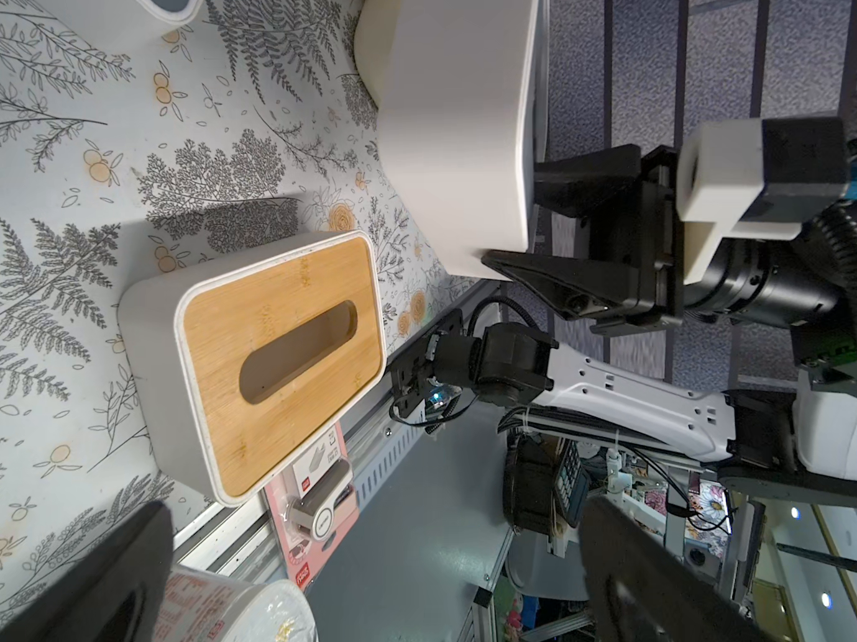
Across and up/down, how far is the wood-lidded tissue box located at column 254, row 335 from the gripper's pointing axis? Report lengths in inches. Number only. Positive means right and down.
[-2.6, 1.9]
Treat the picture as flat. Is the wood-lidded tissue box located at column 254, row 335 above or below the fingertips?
above
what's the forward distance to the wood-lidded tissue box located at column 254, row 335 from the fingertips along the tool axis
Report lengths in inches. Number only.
5.6
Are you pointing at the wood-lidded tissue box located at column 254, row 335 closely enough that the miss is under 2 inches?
no
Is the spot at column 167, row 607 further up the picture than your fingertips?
no
